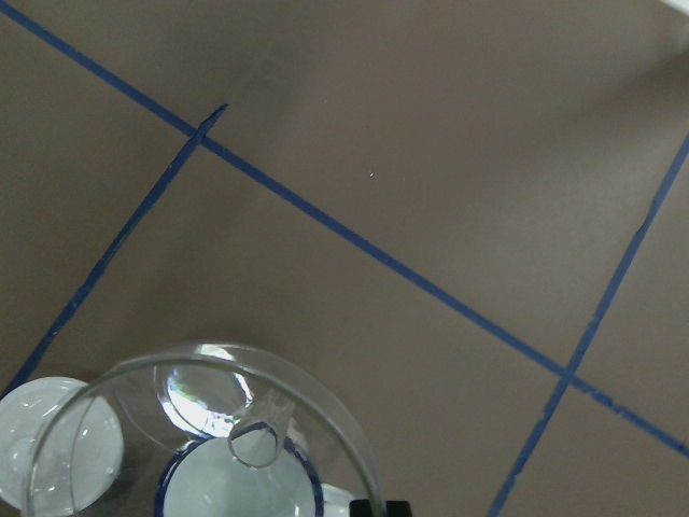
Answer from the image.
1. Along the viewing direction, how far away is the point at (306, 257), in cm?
44.0 cm
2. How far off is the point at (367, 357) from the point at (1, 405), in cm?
30.1 cm
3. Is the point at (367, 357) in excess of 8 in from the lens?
yes
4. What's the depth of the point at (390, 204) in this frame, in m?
0.452 m
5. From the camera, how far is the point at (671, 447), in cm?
45.2 cm
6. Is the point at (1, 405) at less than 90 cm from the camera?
yes
